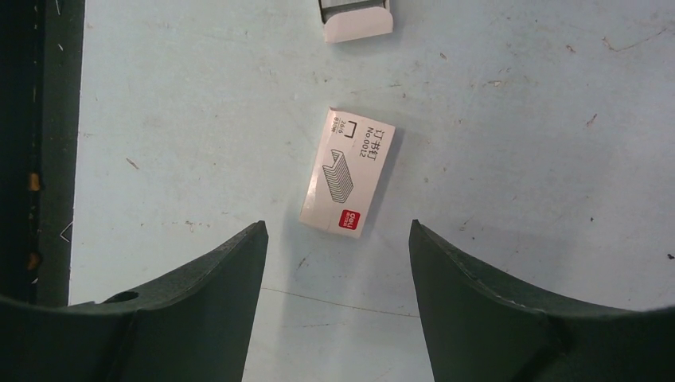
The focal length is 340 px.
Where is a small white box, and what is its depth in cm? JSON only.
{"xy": [357, 138], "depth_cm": 14.8}
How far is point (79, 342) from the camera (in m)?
0.047
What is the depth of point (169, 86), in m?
0.156
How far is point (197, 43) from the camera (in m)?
0.153
